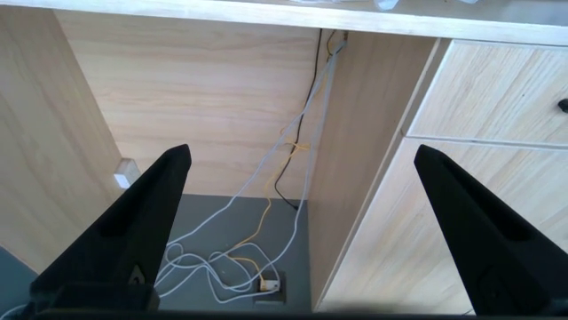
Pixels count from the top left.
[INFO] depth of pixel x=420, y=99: 13.6in.
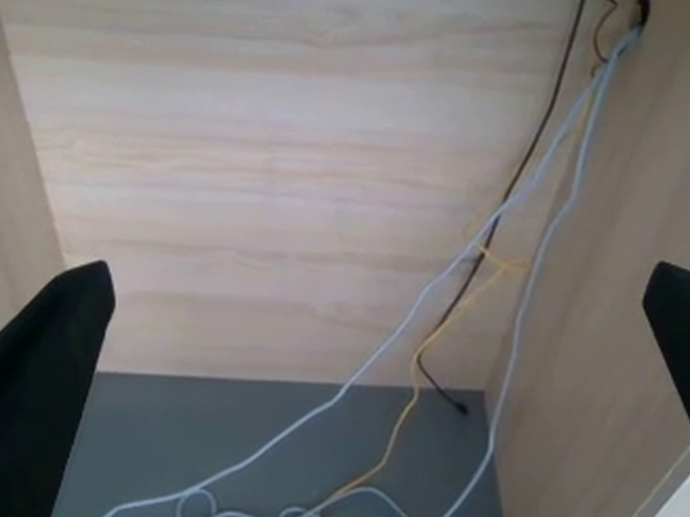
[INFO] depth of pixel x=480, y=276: 43.4in.
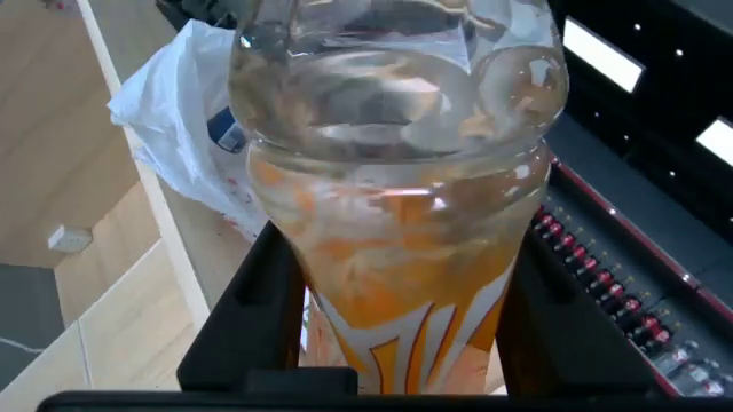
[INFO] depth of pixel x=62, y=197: 43.0in.
